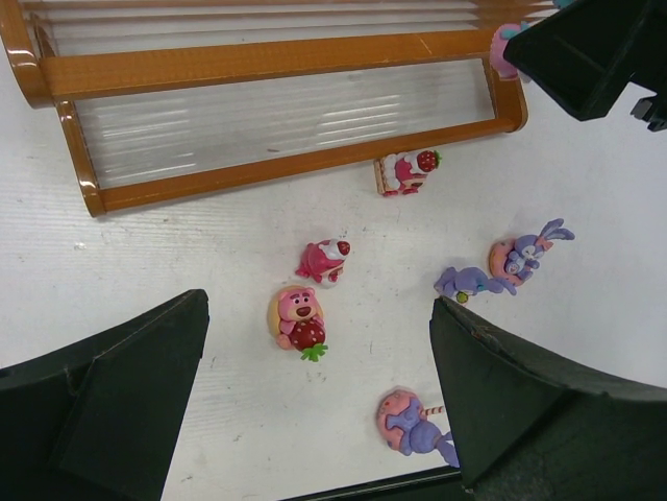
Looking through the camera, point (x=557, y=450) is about 7 cm away.
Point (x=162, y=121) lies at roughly 37 cm from the camera.
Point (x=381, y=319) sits 45 cm from the camera.
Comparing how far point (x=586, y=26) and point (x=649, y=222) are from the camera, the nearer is point (x=586, y=26).
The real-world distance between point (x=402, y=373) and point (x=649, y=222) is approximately 51 cm.
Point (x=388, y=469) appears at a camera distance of 45 cm.
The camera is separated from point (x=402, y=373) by 46 cm.
